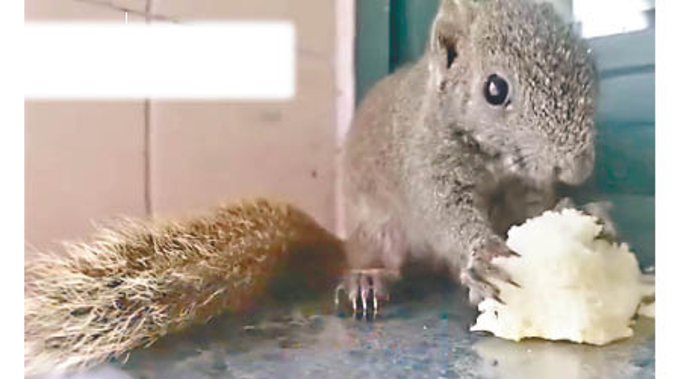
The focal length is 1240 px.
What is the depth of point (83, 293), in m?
0.441
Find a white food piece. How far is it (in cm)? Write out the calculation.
Position in the image: (565, 284)
Endpoints: (478, 305), (653, 284)
Span in pixels = √((653 - 478)² + (305 - 284)²) = 176 px
Actual span ≈ 6.5 cm
Distance from the camera = focal length · actual span / span in pixels = 1240 · 6.5 / 176 = 45.8 cm
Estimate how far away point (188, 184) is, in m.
0.567
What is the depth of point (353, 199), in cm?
60.9
